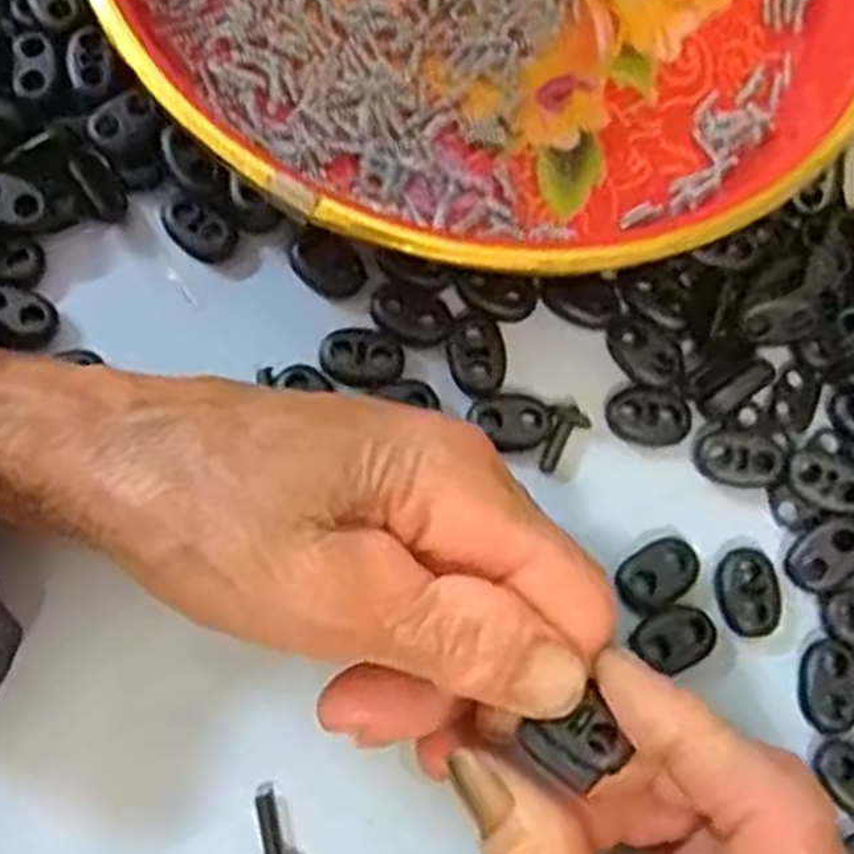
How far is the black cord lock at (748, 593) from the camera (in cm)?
26.4
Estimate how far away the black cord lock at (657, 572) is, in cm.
26.5
